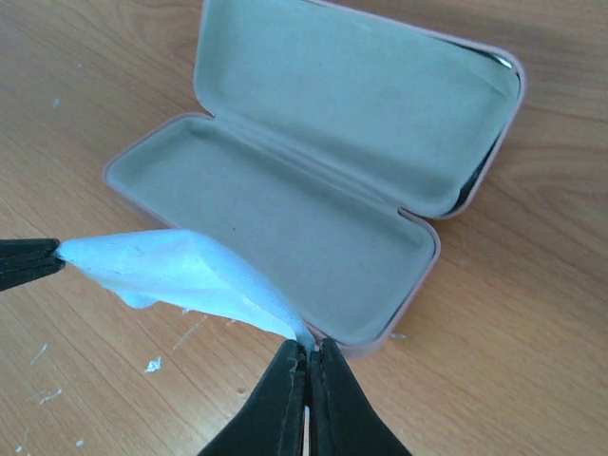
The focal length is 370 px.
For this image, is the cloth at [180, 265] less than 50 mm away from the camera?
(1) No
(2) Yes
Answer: (1) No
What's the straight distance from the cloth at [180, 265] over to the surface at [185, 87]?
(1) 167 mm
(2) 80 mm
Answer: (1) 167 mm
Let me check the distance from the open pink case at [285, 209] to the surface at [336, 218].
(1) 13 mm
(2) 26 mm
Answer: (2) 26 mm
